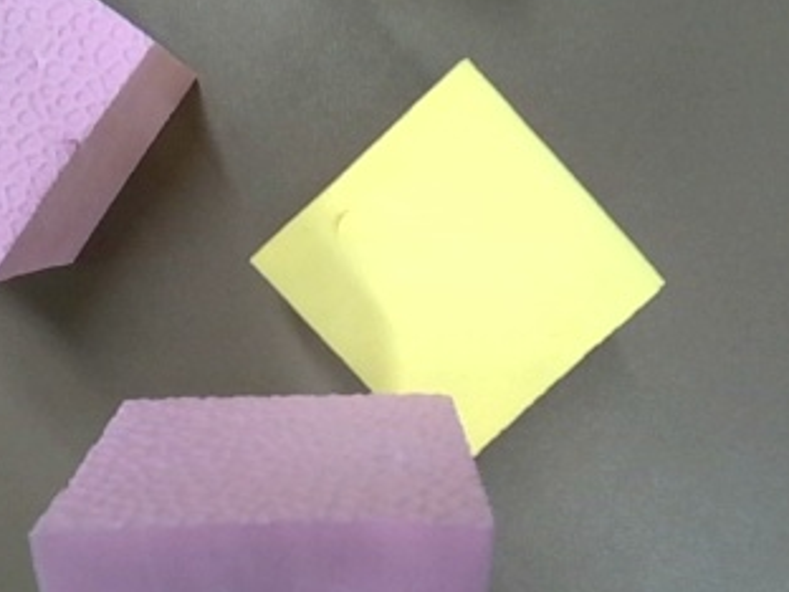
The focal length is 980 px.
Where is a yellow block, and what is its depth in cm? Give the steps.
Location: (458, 264)
Edges: (358, 159), (557, 376)
Size in the image = √((557 − 358)² + (376 − 159)²) = 294 px
Real size ≈ 6.0 cm
Distance = focal length × real size ÷ size in the image = 980 × 6.0 ÷ 294 = 20.0 cm
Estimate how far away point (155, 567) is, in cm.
12.2
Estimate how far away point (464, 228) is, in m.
0.20
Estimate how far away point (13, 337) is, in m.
0.26
